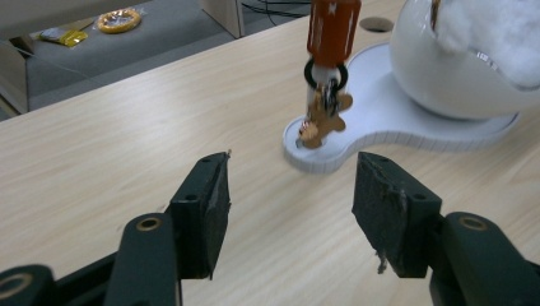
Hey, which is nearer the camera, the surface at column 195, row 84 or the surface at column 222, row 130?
surface at column 222, row 130
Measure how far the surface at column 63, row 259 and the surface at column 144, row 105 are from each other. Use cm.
16.9
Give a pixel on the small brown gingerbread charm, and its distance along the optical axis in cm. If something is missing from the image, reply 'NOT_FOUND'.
column 324, row 119, 20.8 centimetres
